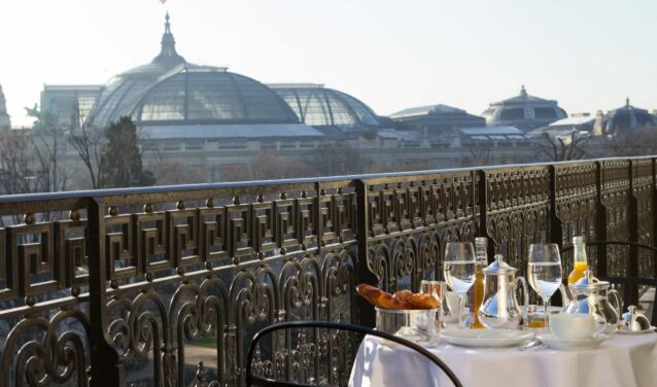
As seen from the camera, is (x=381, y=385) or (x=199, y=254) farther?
(x=199, y=254)

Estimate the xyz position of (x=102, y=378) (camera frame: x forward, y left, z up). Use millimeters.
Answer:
(3514, 677, -553)

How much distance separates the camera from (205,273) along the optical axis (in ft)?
13.5

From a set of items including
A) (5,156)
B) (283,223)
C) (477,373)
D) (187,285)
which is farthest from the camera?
(5,156)

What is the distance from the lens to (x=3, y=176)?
51.3 metres

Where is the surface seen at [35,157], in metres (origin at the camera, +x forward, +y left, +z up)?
(64.50, 16.10, 1.95)

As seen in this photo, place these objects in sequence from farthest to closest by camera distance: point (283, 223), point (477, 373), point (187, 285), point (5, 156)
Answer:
point (5, 156), point (283, 223), point (187, 285), point (477, 373)

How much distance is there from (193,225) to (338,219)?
4.27 ft

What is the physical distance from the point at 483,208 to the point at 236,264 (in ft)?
9.97

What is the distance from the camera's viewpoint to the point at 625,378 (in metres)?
3.42

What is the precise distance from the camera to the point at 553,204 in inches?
337

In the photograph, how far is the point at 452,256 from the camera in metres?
3.85

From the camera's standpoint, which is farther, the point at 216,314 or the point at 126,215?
the point at 216,314

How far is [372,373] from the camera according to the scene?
3.46 m

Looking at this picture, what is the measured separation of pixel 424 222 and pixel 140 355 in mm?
2725

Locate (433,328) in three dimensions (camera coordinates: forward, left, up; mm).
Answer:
(3486, -310, -402)

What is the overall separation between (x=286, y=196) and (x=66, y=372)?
1719mm

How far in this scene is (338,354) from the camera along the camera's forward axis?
5.52m

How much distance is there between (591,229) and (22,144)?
1862 inches

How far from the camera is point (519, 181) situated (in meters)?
7.84

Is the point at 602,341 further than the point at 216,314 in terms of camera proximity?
No

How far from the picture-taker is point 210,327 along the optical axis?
4.28m

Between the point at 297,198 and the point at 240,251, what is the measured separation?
584 millimetres
